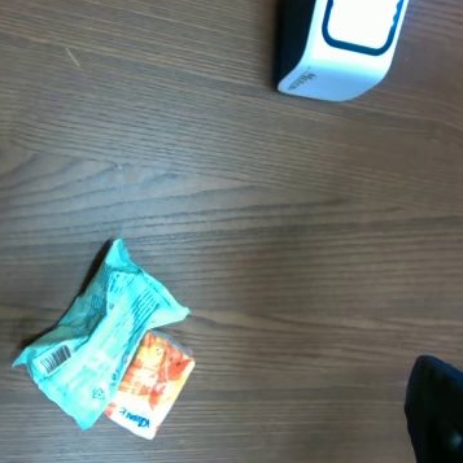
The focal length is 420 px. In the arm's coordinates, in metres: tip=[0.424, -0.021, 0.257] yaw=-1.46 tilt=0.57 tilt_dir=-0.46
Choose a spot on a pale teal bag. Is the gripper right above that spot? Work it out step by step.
Pale teal bag: pixel (78, 358)
Where the gripper would land: (70, 276)
Gap right in the picture ≈ 0.003 m
Gap up in the picture ≈ -0.061 m
Picture right, in the arm's axes = (cos(yaw), sin(yaw)) = (cos(-1.46), sin(-1.46)) = (0.111, -0.994)
Picture up, in the arm's axes = (-sin(yaw), cos(yaw)) = (0.994, 0.111)
Move = gap right · picture right + gap up · picture up = 0.003 · (0.111, -0.994) + (-0.061) · (0.994, 0.111) = (-0.060, -0.010) m
New position = tip + move = (0.424, -0.021) + (-0.060, -0.010) = (0.364, -0.031) m
Distance to move = √((-0.060)² + (-0.010)²) = 0.061 m
Lined up (within 0.02 m)? 0.061 ≥ 0.02, so no
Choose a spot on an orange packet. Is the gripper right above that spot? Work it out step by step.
Orange packet: pixel (162, 366)
Where the gripper would land: (70, 276)
Gap right in the picture ≈ 0.070 m
Gap up in the picture ≈ -0.072 m
Picture right, in the arm's axes = (cos(yaw), sin(yaw)) = (cos(-1.46), sin(-1.46)) = (0.111, -0.994)
Picture up, in the arm's axes = (-sin(yaw), cos(yaw)) = (0.994, 0.111)
Move = gap right · picture right + gap up · picture up = 0.070 · (0.111, -0.994) + (-0.072) · (0.994, 0.111) = (-0.064, -0.078) m
New position = tip + move = (0.424, -0.021) + (-0.064, -0.078) = (0.360, -0.099) m
Distance to move = √((-0.064)² + (-0.078)²) = 0.101 m
Lined up (within 0.02 m)? 0.101 ≥ 0.02, so no
